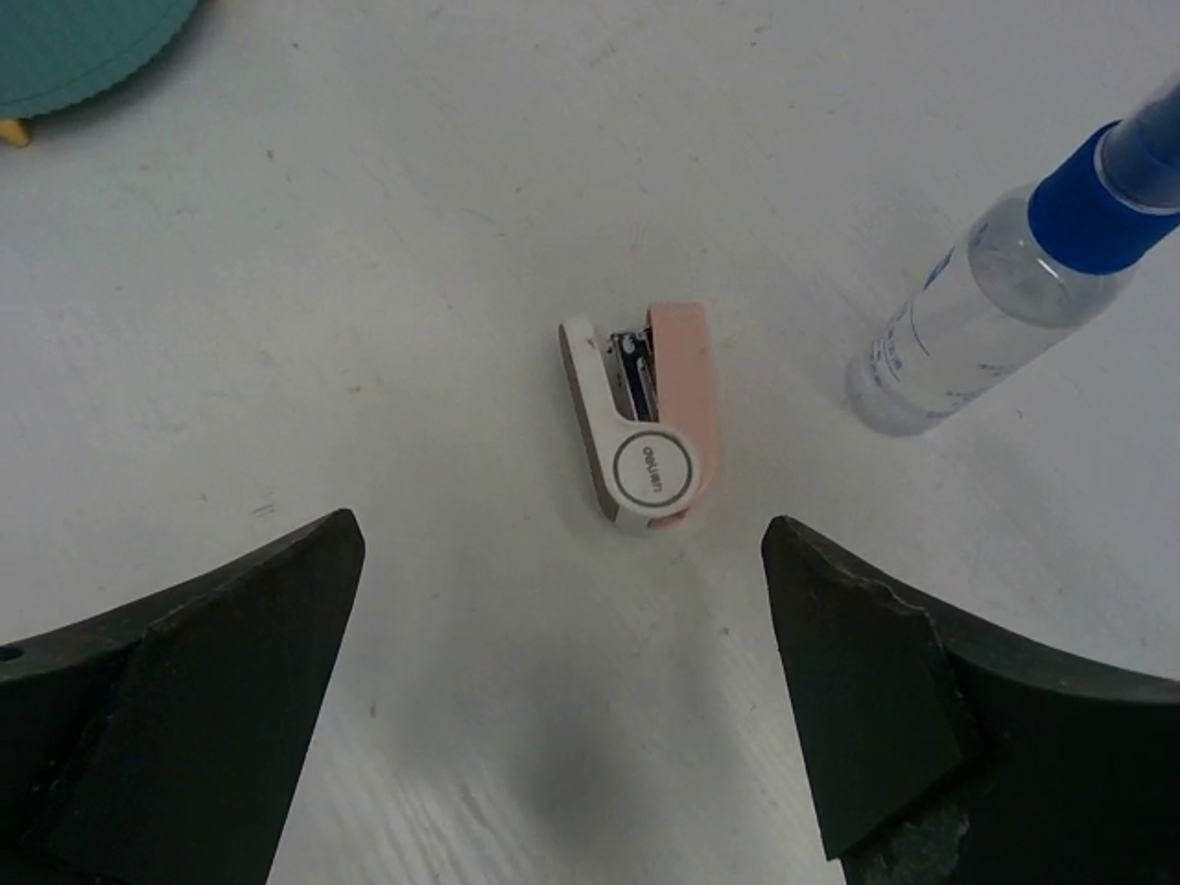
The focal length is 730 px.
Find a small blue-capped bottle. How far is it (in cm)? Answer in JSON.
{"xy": [1055, 249], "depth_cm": 13.6}
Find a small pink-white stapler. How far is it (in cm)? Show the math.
Pixel: (640, 386)
Opposite edges: (581, 429), (715, 404)
Size in the image = sqrt((715 - 581)^2 + (429 - 404)^2) = 136 px
Real size ≈ 3.8 cm
Depth = focal length * real size / size in the image = 730 * 3.8 / 136 = 20.4 cm
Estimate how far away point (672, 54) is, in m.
0.261
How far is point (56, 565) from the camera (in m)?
0.209
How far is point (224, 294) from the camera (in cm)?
23.3
